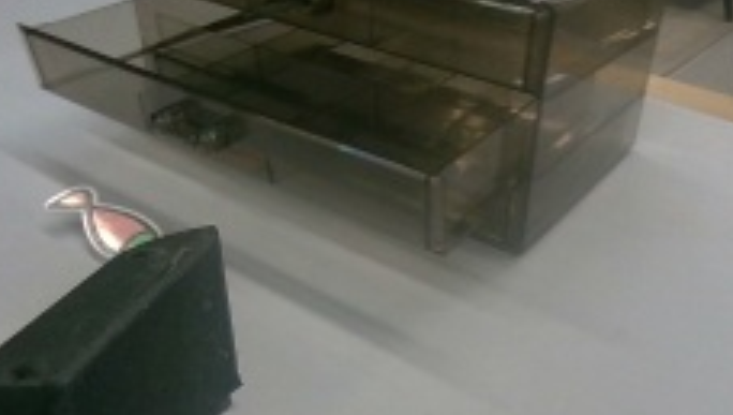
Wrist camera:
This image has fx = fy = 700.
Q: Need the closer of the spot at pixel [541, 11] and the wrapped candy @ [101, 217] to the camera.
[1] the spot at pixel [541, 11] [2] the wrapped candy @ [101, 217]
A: 1
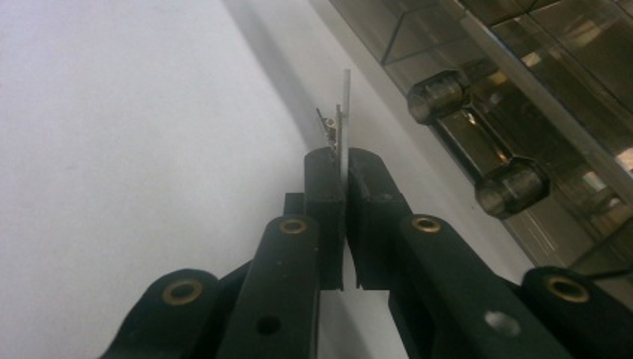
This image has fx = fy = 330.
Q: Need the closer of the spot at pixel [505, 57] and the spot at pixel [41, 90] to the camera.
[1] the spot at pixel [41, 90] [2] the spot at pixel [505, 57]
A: 2
